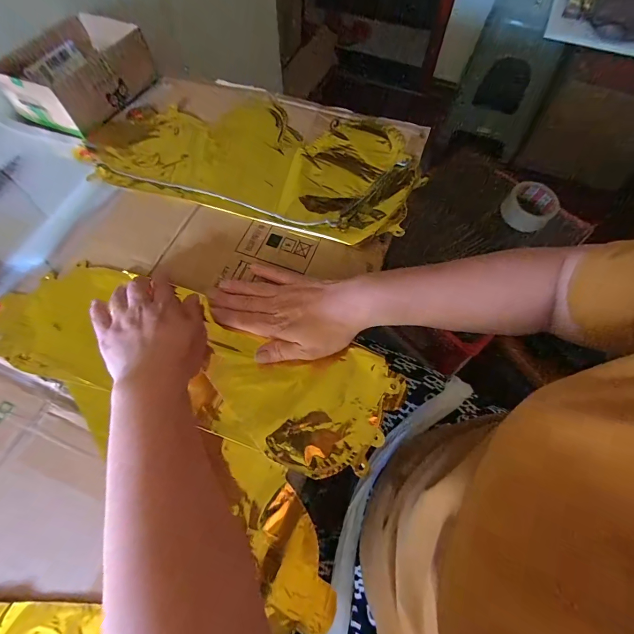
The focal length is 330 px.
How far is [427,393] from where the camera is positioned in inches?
20.69

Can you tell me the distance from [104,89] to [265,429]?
22.07 inches

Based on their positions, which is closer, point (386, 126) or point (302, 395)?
point (302, 395)

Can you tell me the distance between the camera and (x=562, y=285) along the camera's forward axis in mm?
286

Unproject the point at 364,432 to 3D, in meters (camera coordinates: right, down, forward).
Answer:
(0.046, 0.110, 0.319)

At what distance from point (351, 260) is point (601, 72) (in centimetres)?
150.4

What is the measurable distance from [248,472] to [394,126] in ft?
1.671

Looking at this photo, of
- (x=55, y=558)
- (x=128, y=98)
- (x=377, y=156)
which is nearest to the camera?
(x=55, y=558)

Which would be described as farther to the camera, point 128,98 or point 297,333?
point 128,98

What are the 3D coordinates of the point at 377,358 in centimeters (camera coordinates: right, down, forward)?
(6.2, 4.2, 34.4)

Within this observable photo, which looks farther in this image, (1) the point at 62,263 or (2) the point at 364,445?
(1) the point at 62,263

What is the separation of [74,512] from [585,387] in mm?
389

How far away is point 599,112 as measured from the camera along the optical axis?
1.287 meters

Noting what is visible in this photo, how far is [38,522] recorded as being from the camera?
0.272 m

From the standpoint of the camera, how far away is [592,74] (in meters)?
1.197

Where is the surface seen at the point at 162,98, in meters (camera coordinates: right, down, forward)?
(-0.249, -0.353, 0.539)

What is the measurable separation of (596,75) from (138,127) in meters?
1.568

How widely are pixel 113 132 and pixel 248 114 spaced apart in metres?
0.204

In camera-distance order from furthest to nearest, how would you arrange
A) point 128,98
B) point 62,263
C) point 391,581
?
1. point 128,98
2. point 62,263
3. point 391,581

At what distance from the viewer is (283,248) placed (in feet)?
1.331

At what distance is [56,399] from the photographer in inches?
12.64

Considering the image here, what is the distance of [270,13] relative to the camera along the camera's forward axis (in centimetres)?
70.1

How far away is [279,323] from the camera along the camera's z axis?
1.090 feet
